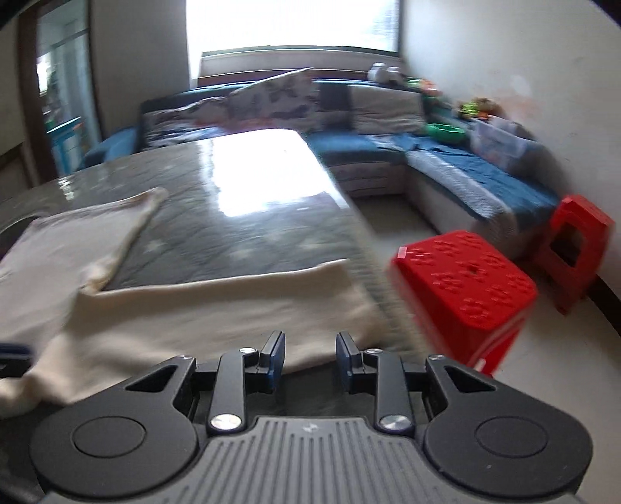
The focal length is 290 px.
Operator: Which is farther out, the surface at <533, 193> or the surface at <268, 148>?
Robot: the surface at <533, 193>
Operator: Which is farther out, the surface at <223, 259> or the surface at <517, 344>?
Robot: the surface at <517, 344>
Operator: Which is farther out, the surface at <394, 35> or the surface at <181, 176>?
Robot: the surface at <394, 35>
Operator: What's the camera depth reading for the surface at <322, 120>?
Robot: 189.5 centimeters
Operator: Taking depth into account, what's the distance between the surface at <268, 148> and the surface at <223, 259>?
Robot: 34.1 centimeters
